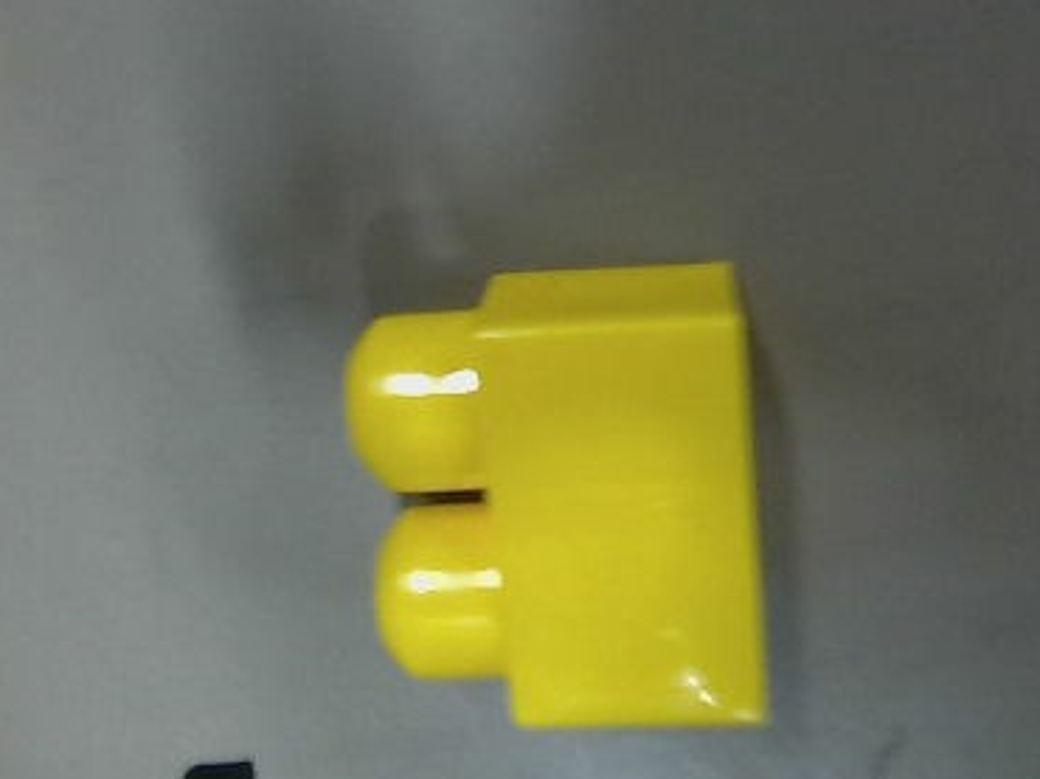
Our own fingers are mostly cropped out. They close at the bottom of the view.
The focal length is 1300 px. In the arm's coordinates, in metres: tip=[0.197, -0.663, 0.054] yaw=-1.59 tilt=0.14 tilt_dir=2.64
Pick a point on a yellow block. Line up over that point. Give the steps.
Yellow block: pixel (588, 577)
Spot straight below the gripper: (661, 670)
Error right in the picture ≈ -0.010 m
Error up in the picture ≈ 0.014 m
Picture right, in the arm's axes = (cos(yaw), sin(yaw)) = (cos(-1.59), sin(-1.59)) = (-0.019, -1.000)
Picture up, in the arm's axes = (-sin(yaw), cos(yaw)) = (1.000, -0.019)
Move = error right × picture right + error up × picture up = -0.010 × (-0.019, -1.000) + 0.014 × (1.000, -0.019) = (0.014, 0.010) m
New position = tip + move = (0.197, -0.663) + (0.014, 0.010) = (0.211, -0.653) m
Distance to move = √(0.014² + 0.010²) = 0.017 m
Lined up before moving (within 0.02 m)? 0.017 < 0.02, so yes
